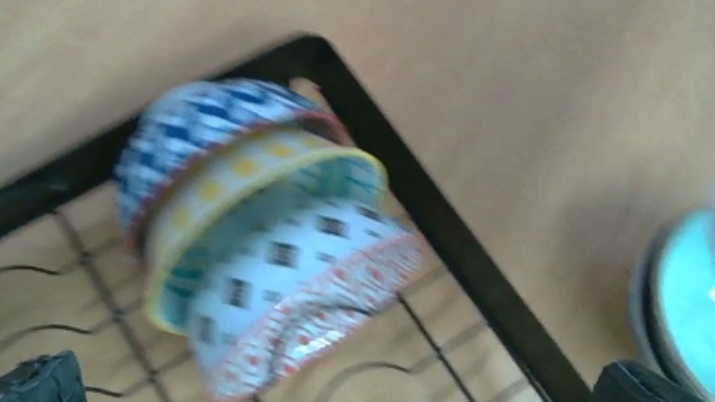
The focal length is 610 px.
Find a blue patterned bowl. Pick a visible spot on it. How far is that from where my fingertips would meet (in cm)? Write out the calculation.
Where the fingertips would meet: pixel (335, 392), depth ~ 9.5 cm
Blue patterned bowl: pixel (200, 117), depth ~ 24.8 cm
Forward = object depth - fingertip depth = 24.8 - 9.5 = 15.3 cm
Right of the fingertips ~ -5.4 cm
Down from the fingertips ~ -5.8 cm
Distance = sqrt(forward**2 + right**2 + down**2) = sqrt(15.3**2 + (-5.4)**2 + (-5.8)**2) = 17.2 cm
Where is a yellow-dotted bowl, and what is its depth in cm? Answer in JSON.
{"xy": [299, 158], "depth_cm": 24.4}
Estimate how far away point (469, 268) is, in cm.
31.1
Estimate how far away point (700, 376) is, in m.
0.290
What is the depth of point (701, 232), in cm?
31.3
